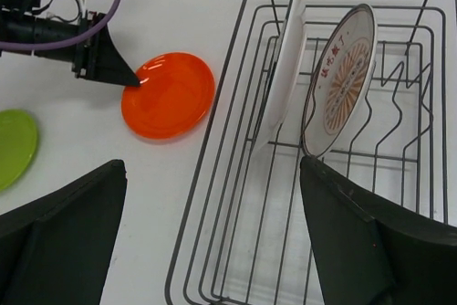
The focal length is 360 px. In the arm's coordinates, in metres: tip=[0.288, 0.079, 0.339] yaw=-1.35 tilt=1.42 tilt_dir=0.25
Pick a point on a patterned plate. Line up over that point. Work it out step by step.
Patterned plate: at (341, 78)
Spot straight below the gripper: (286, 273)
Error right in the picture ≈ 0.090 m
Error up in the picture ≈ 0.193 m
Picture right, in the arm's axes = (cos(yaw), sin(yaw)) = (cos(-1.35), sin(-1.35)) = (0.219, -0.976)
Picture up, in the arm's axes = (-sin(yaw), cos(yaw)) = (0.976, 0.219)
Move = error right × picture right + error up × picture up = 0.090 × (0.219, -0.976) + 0.193 × (0.976, 0.219) = (0.208, -0.046) m
New position = tip + move = (0.288, 0.079) + (0.208, -0.046) = (0.496, 0.033) m
Distance to move = √(0.208² + (-0.046)²) = 0.213 m
Lined up before moving (within 0.02 m)? 0.213 ≥ 0.02, so no
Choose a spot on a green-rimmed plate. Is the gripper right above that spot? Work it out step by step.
Green-rimmed plate: at (285, 61)
Spot straight below the gripper: (286, 273)
Error right in the picture ≈ 0.032 m
Error up in the picture ≈ 0.151 m
Picture right, in the arm's axes = (cos(yaw), sin(yaw)) = (cos(-1.35), sin(-1.35)) = (0.219, -0.976)
Picture up, in the arm's axes = (-sin(yaw), cos(yaw)) = (0.976, 0.219)
Move = error right × picture right + error up × picture up = 0.032 × (0.219, -0.976) + 0.151 × (0.976, 0.219) = (0.154, 0.002) m
New position = tip + move = (0.288, 0.079) + (0.154, 0.002) = (0.442, 0.081) m
Distance to move = √(0.154² + 0.002²) = 0.154 m
Lined up (within 0.02 m)? 0.154 ≥ 0.02, so no
